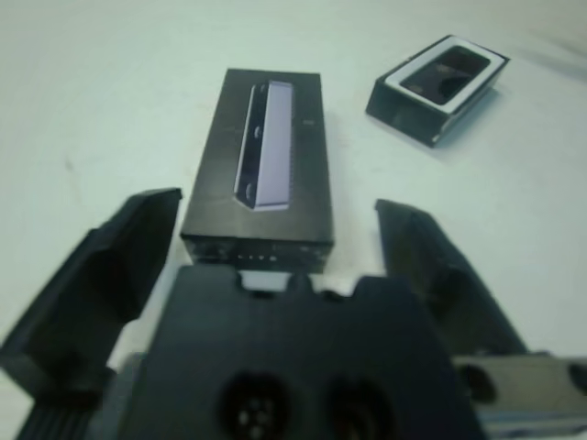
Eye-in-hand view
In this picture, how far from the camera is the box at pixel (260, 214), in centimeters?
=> 9.6 centimeters
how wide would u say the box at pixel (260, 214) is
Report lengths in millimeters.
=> 51 millimeters
